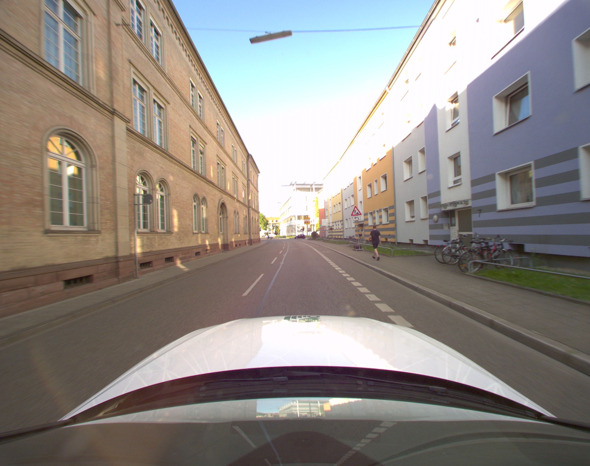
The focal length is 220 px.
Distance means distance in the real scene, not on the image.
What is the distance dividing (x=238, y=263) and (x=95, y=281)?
6334mm

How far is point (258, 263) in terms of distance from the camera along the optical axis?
11835mm

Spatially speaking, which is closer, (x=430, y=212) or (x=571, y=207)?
(x=571, y=207)

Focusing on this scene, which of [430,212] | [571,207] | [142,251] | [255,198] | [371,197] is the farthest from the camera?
[255,198]

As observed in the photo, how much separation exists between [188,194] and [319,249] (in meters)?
11.6

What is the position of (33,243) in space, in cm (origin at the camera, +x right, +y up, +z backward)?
(-629, -28, -522)

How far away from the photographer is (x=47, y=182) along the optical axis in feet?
18.2

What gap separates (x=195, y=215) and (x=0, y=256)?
11190 millimetres

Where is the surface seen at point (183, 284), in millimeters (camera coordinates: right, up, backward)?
(-3952, -1769, -7517)

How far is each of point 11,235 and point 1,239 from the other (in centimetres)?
19

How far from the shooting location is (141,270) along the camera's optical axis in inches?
362

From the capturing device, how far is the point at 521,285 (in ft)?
16.1

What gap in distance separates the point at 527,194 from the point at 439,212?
4094 mm

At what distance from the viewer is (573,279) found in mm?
4809

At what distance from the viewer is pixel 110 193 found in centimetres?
751

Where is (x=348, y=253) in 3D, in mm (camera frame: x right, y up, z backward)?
(3338, -1458, -14927)

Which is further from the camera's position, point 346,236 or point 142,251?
point 346,236

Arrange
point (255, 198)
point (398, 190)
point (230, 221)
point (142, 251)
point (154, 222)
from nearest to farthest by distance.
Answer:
point (142, 251) → point (154, 222) → point (398, 190) → point (230, 221) → point (255, 198)

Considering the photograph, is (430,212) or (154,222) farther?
(430,212)

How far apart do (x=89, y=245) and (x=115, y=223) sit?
3.99 feet

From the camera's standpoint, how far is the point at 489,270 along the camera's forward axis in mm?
6111

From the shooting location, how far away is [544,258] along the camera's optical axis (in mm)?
6661

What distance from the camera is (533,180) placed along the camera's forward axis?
6740mm
